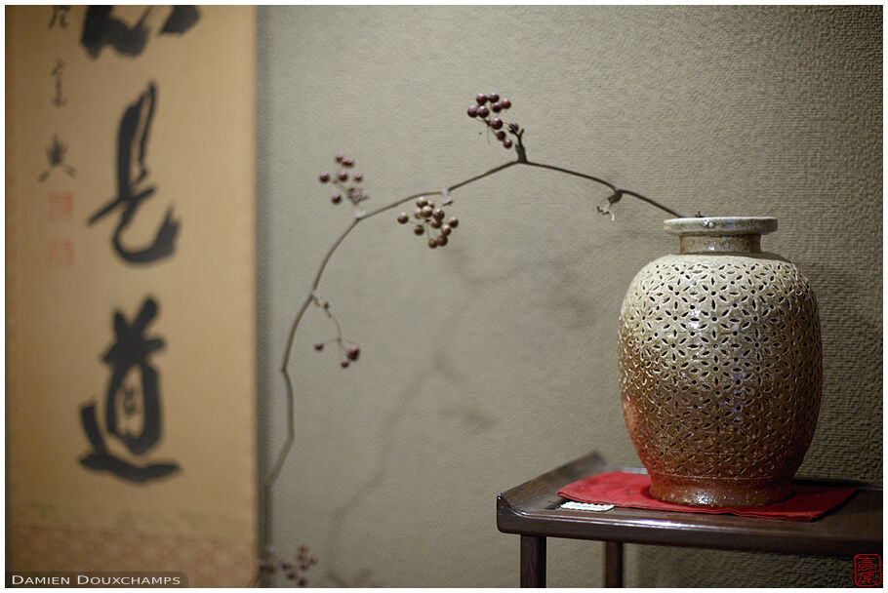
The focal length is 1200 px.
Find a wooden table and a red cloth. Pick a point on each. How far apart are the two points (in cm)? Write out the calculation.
Wooden table: pixel (675, 526), depth ~ 103.9 cm
Red cloth: pixel (640, 497), depth ~ 114.7 cm
Offset across the image ~ 1.4 cm
Depth offset = 114.7 - 103.9 = 10.8 cm
Total distance = sqrt(offset across the image**2 + depth offset**2) = sqrt(1.4**2 + 10.8**2) = 10.9 cm
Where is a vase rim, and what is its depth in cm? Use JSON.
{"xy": [721, 225], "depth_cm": 111.0}
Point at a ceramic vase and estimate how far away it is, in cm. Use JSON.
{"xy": [720, 366], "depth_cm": 106.9}
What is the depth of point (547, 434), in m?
1.430
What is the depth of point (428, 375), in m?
1.483
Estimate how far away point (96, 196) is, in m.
1.629
